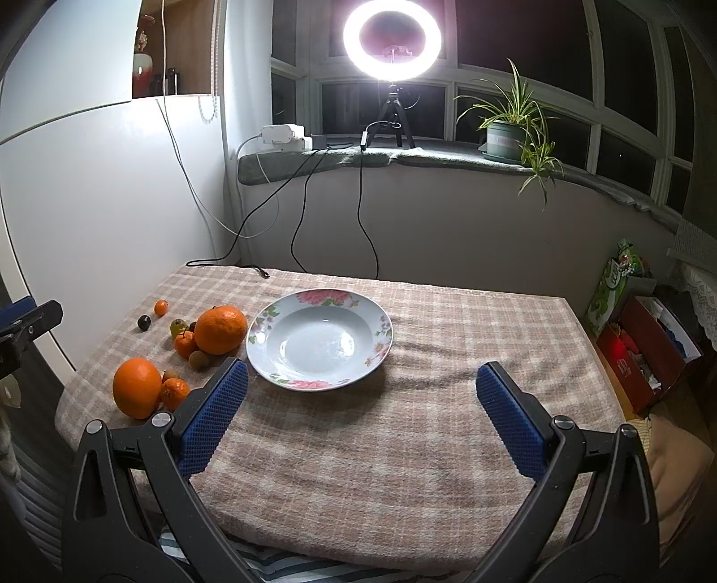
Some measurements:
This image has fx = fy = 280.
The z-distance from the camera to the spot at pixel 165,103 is 39.1 cm.
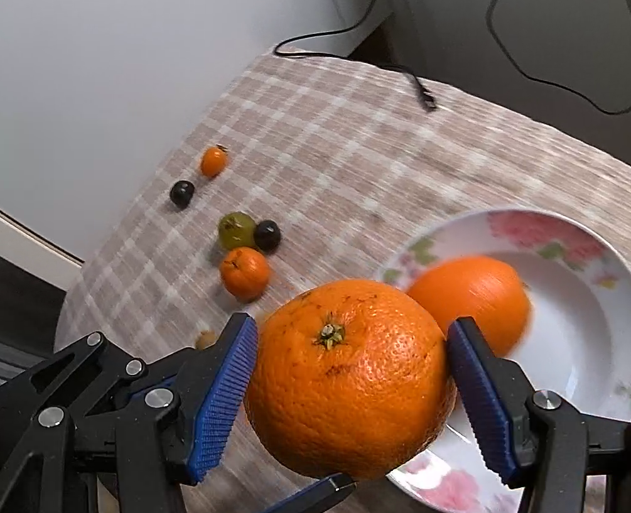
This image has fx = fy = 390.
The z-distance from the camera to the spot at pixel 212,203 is 35.0 cm.
